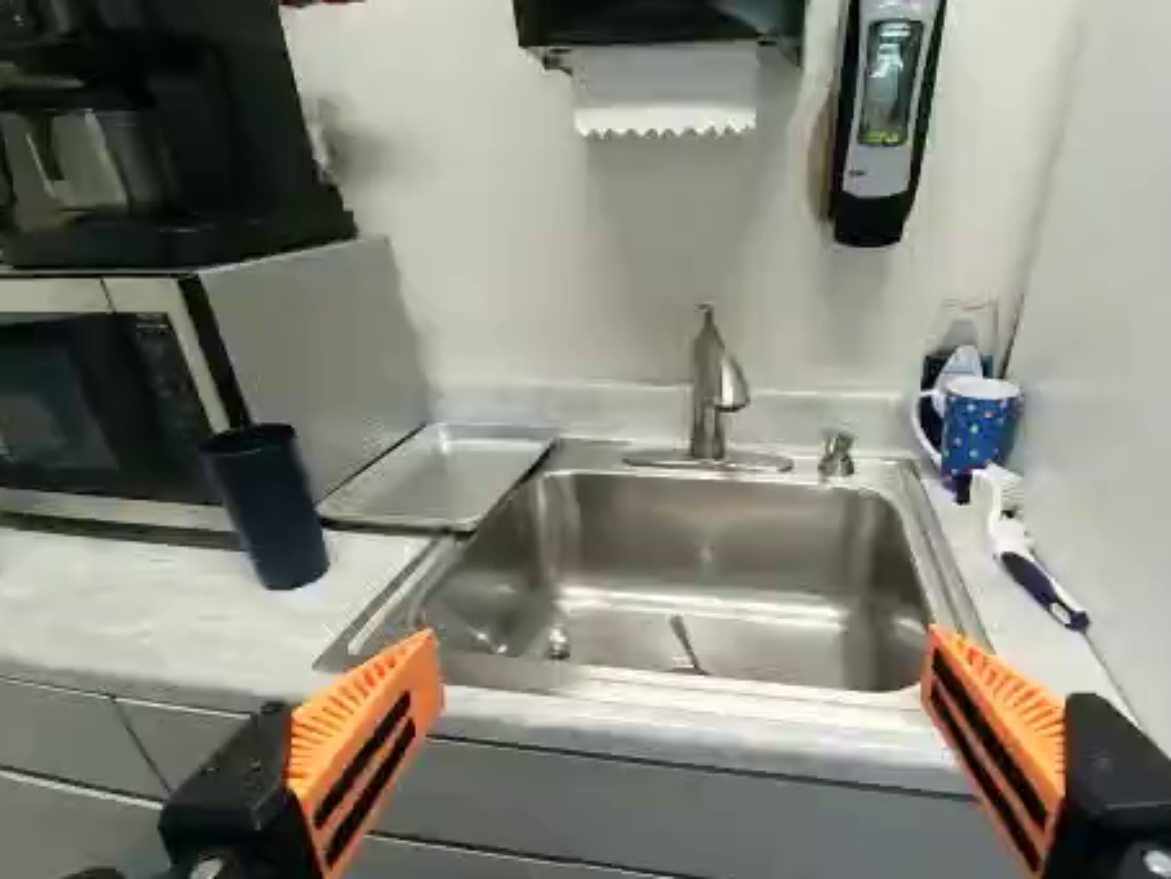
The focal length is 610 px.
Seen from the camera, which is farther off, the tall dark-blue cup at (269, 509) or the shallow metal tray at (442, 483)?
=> the shallow metal tray
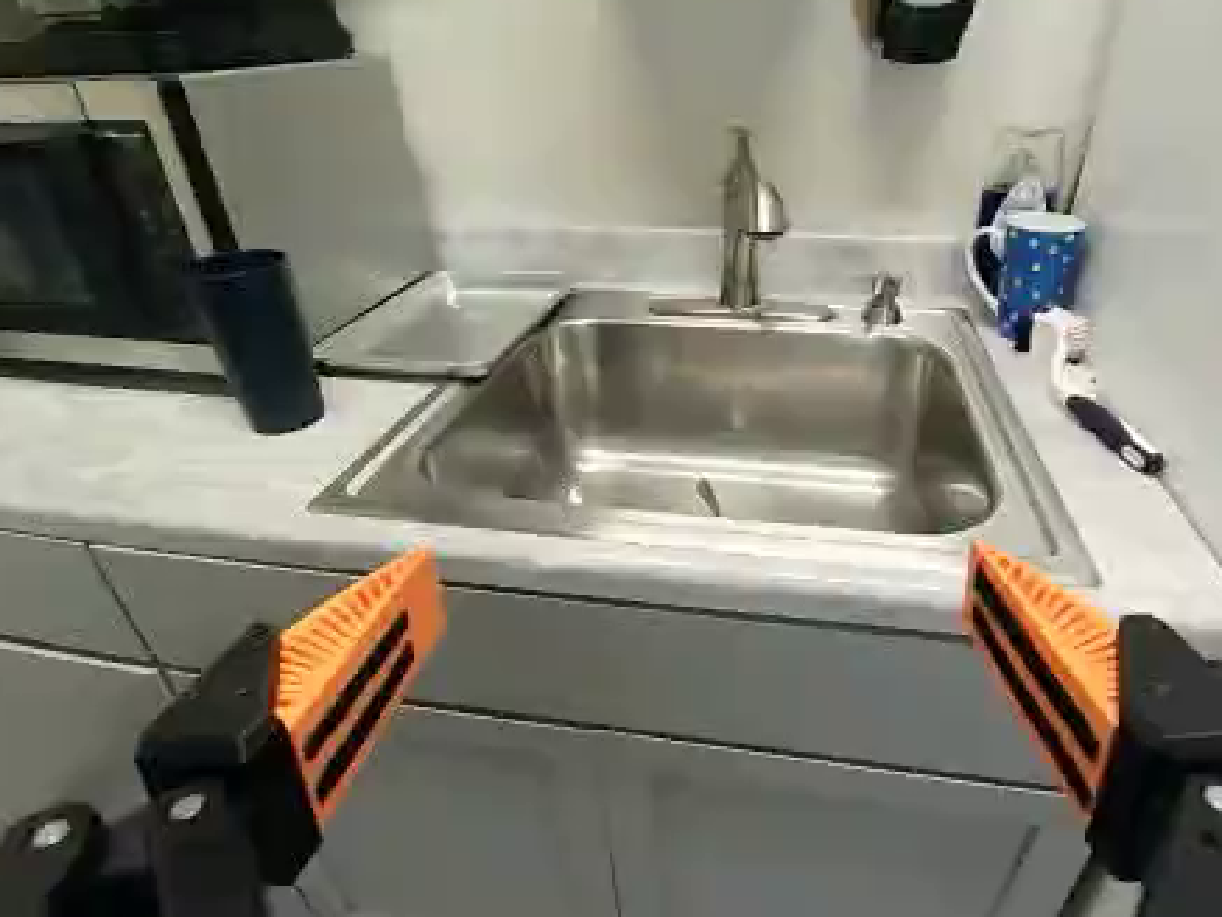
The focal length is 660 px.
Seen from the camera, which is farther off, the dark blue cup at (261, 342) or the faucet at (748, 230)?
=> the faucet
